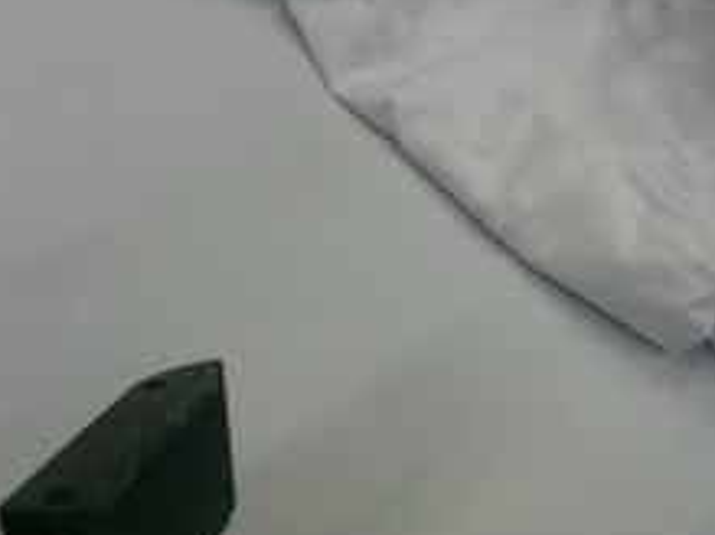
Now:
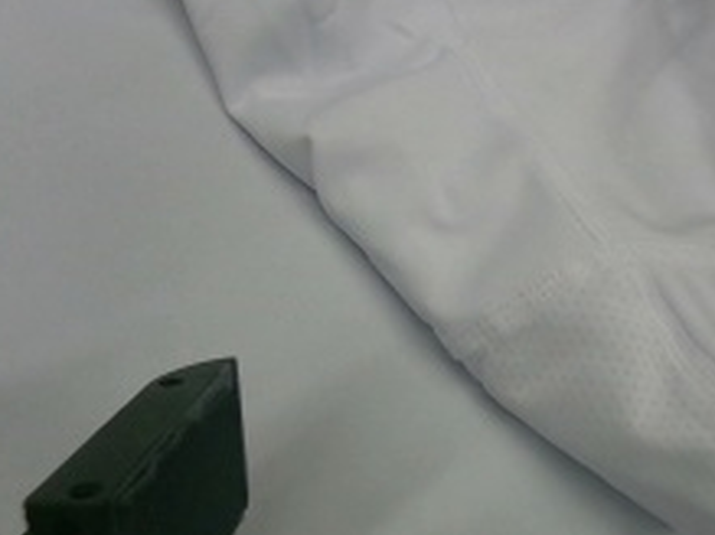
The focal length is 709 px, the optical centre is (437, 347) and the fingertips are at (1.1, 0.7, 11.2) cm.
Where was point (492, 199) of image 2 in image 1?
[513, 131]
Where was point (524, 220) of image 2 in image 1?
[536, 142]
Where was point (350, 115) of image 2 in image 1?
[416, 86]
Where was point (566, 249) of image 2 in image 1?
[565, 155]
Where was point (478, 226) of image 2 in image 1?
[505, 148]
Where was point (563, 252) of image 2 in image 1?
[563, 157]
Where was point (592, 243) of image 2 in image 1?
[582, 150]
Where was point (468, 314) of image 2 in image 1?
[503, 202]
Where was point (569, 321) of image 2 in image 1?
[571, 197]
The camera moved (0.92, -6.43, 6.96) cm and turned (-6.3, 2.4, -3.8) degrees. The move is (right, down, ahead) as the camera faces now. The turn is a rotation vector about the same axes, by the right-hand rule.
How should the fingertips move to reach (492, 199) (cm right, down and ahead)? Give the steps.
Match in image 1: (513, 131)
Lens distortion: small
Without the rotation = (513, 131) rotated by (6.3, -2.4, 3.8) degrees = (503, 48)
Shift in y = 48 - 199 = -151 px
Pixels from centre = 48 - 347 = -299 px
Depth = (focal length · move down - pixels from centre · move ahead) / shift = (709 · (-6.43) - (-299) · 6.96) / (-151) = (-4558.87 - (-2081.04)) / (-151) = -2477.83 / (-151) = 16.4 cm
Right of the camera = (x - centre x) · depth / focal length = (492 - 437) · 16.4 / 709 = 1.3 cm
Down from the camera = (y - centre y) · depth / focal length = (199 - 347) · 16.4 / 709 = -3.4 cm
From the fingertips = (right, down, depth) - fingertips = (1.3, -3.4, 16.4) - (1.1, 0.7, 11.2) = (0.2, -4.1, 5.2) cm
If I closed now, would that point be between the fingertips? no
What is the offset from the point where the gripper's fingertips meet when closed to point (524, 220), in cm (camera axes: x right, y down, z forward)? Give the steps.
Match in image 1: (536, 142)
Lens distortion: small
Without the rotation = (536, 142) rotated by (6.3, -2.4, 3.8) degrees = (526, 62)
Shift in y = 62 - 220 = -158 px
Pixels from centre = 62 - 347 = -285 px
Depth = (focal length · move down - pixels from centre · move ahead) / shift = (709 · (-6.43) - (-285) · 6.96) / (-158) = (-4558.87 - (-1983.6)) / (-158) = -2575.27 / (-158) = 16.3 cm
Right of the camera = (x - centre x) · depth / focal length = (524 - 437) · 16.3 / 709 = 2.0 cm
Down from the camera = (y - centre y) · depth / focal length = (220 - 347) · 16.3 / 709 = -2.9 cm
From the fingertips = (right, down, depth) - fingertips = (2.0, -2.9, 16.3) - (1.1, 0.7, 11.2) = (0.9, -3.6, 5.1) cm
If I closed now, would that point be between the fingertips? no
